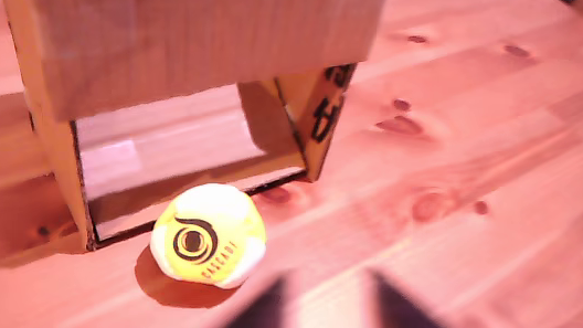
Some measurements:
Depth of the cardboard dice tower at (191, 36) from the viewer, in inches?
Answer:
Estimated at 7.7 in.
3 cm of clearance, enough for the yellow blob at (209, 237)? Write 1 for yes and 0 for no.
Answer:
0
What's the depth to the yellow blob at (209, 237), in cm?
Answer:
24.6 cm, roughly.
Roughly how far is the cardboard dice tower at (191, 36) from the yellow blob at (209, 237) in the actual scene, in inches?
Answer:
About 3.9 in.
